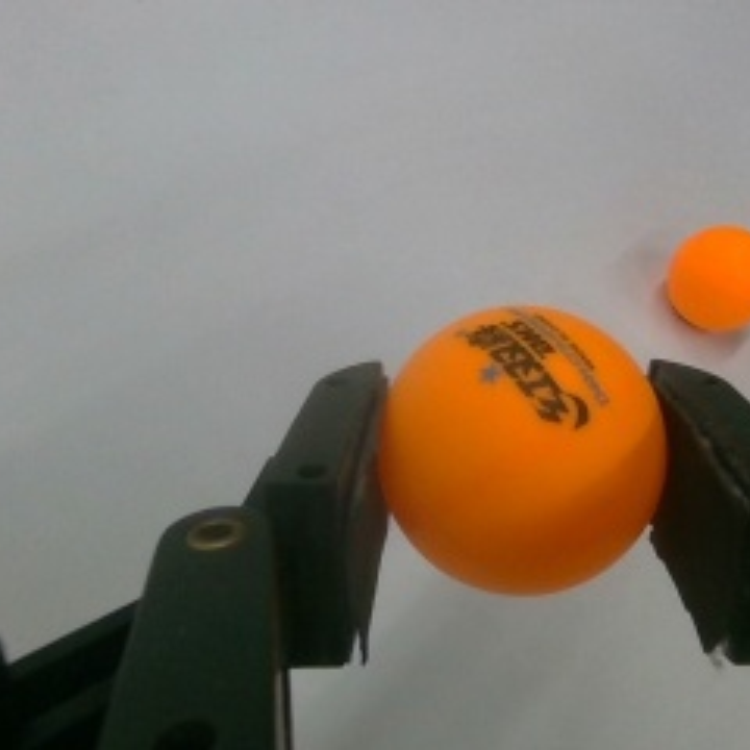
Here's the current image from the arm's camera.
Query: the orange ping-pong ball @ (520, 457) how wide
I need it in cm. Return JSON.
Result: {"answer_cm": 3.3}
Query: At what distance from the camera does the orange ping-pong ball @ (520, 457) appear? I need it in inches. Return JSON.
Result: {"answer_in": 2.7}
